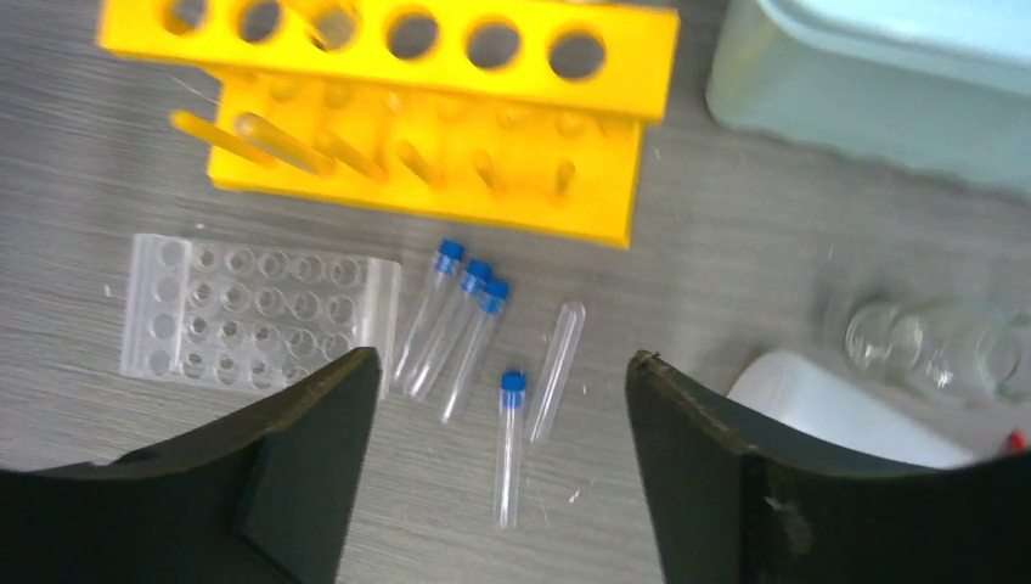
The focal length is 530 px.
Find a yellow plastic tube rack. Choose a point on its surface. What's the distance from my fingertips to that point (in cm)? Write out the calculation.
Where the fingertips would meet: at (498, 362), depth ≈ 14.9 cm
Yellow plastic tube rack: at (377, 121), depth ≈ 28.0 cm
Ahead = object depth - fingertip depth = 28.0 - 14.9 = 13.1 cm
Right of the fingertips ≈ -6.7 cm
Down from the fingertips ≈ -11.3 cm
Straight-line distance = √(ahead² + right² + down²) = √(13.1² + (-6.7)² + (-11.3)²) = 18.6 cm
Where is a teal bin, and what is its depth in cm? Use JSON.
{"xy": [885, 79], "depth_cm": 17.3}
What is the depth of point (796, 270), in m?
0.272
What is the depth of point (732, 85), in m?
0.227
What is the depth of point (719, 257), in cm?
27.6
